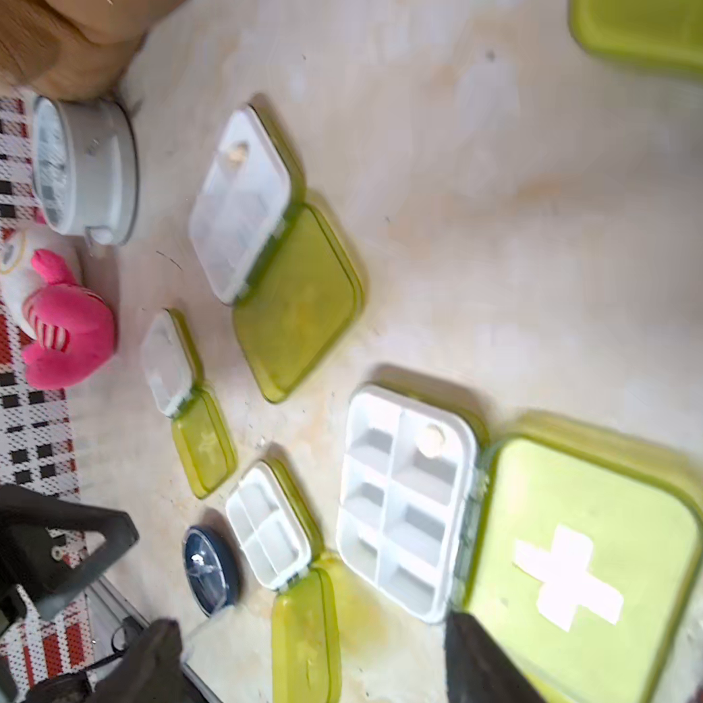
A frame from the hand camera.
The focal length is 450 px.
quick one: does the white tray located at (407, 487) move right or left to get to the green lid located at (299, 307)?
left
Down or up in the picture: which way must the white tray located at (407, 487) go to end up at the green lid?
up
Quick check: if the gripper pushes 20 centimeters straight ahead, do the fingertips go beyond the white tray located at (407, 487)?
Yes.
After a forward step of 40 centimeters, would the gripper's fingertips sit beyond the green lid?
Yes.
